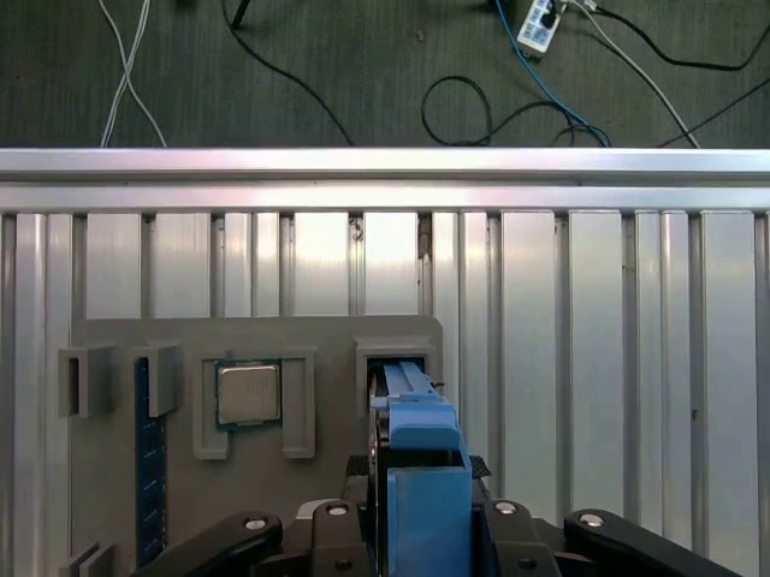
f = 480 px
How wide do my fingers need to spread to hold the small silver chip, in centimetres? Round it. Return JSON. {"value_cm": 3}
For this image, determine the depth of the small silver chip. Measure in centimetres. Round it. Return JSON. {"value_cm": 26}
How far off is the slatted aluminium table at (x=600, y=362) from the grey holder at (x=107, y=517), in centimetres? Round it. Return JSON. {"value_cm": 29}
